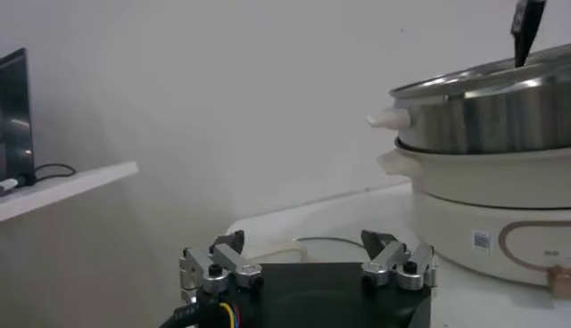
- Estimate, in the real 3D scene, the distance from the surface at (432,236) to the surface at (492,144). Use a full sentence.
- The vector from the surface at (432,236) to the surface at (492,144) has a length of 15.2 cm.
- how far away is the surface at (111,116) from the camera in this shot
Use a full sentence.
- Seen from the camera, the surface at (111,116) lies at a depth of 68.9 cm.
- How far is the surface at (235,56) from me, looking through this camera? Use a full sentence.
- From the viewpoint of this photo, the surface at (235,56) is 64.2 cm away.
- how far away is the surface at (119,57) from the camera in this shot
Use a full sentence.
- The camera is separated from the surface at (119,57) by 65.8 cm.
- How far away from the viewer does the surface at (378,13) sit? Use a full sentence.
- From the viewpoint of this photo, the surface at (378,13) is 60.4 cm away.
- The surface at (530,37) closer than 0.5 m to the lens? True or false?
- True
